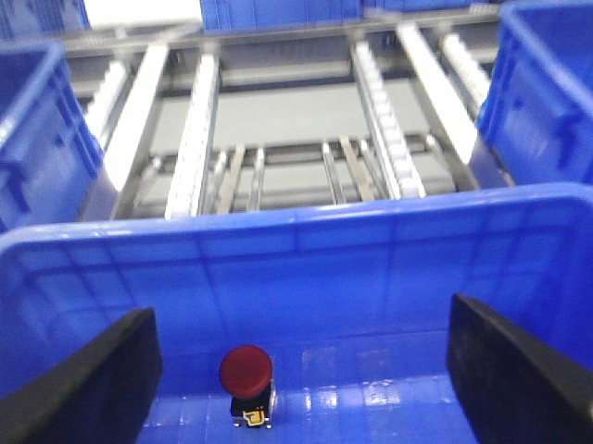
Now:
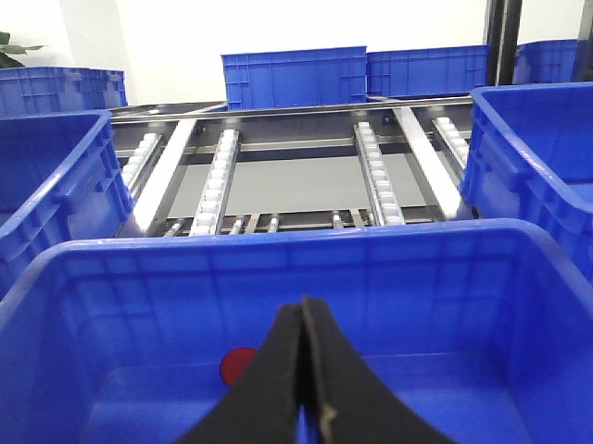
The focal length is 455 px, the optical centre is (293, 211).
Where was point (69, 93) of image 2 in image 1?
[20, 14]
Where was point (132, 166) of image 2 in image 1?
[99, 105]
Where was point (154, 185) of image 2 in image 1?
[126, 131]
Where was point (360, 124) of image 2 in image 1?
[358, 49]
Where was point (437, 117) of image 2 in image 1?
[445, 39]
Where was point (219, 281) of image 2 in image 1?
[212, 269]
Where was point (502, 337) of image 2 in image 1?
[542, 313]
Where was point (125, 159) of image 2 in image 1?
[89, 98]
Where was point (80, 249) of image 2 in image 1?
[36, 239]
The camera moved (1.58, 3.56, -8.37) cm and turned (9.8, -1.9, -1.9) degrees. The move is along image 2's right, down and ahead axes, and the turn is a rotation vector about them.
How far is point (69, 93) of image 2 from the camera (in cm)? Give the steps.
Match in image 1: (20, 14)
Lens distortion: small
With the camera's turn undone = (20, 14) rotated by (-9.8, 1.9, 1.9) degrees = (60, 96)
Shift in x = 60 - 69 = -9 px, too small to triangulate
Depth ≈ 149.1 cm
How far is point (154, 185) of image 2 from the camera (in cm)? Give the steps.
Match in image 1: (126, 131)
Lens distortion: small
With the camera's turn undone = (126, 131) rotated by (-9.8, 1.9, 1.9) degrees = (147, 205)
Shift in y = 205 - 185 = 20 px
Pixels from centre = 205 - 211 = -6 px
Depth = (focal length * move down - pixels from centre * move ahead) / shift = (455 * 3.56 - (-6) * (-8.37)) / 20 = (1619.8 - 50.22) / 20 = 1569.58 / 20 = 78.5 cm
